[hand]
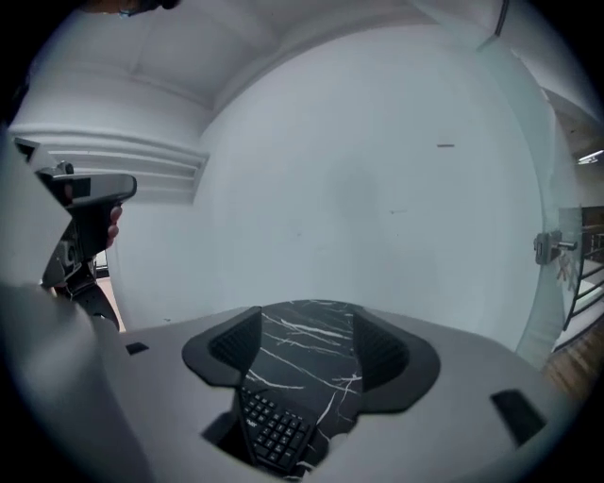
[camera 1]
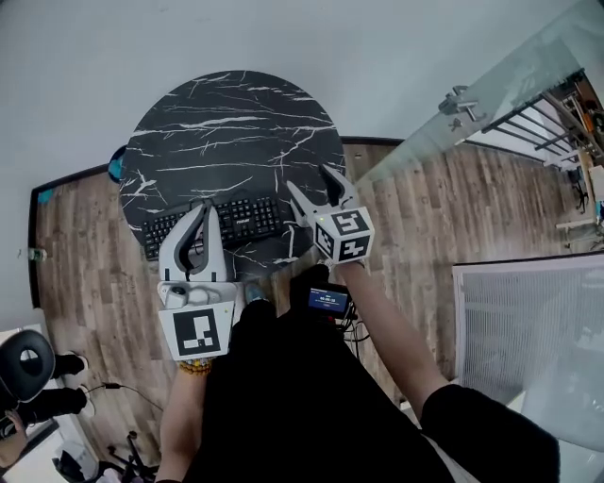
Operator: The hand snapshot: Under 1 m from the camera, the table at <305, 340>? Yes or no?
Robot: Yes.
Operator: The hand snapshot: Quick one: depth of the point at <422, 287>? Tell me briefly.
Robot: Approximately 0.491 m.
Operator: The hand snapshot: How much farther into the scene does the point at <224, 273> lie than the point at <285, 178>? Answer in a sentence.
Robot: I'd say 0.409 m.
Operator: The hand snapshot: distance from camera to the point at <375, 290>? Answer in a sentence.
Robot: It's roughly 0.595 m from the lens.
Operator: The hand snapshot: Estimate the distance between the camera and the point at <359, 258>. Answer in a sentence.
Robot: I'd estimate 0.625 m.
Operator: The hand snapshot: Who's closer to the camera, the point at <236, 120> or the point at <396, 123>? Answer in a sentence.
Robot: Pretty sure it's the point at <396, 123>.
